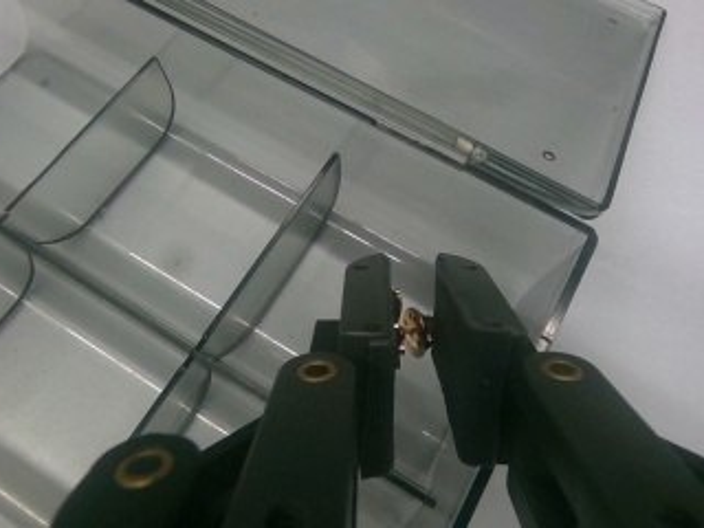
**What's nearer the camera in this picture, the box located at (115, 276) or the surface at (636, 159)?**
the box located at (115, 276)

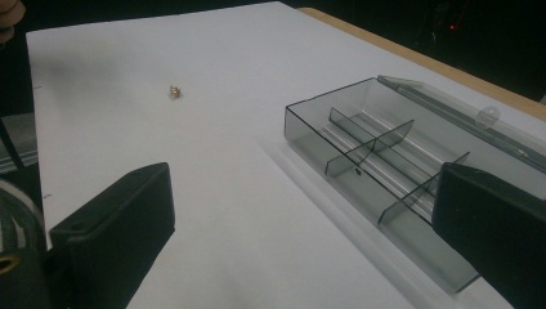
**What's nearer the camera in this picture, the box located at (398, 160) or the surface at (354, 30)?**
the box located at (398, 160)

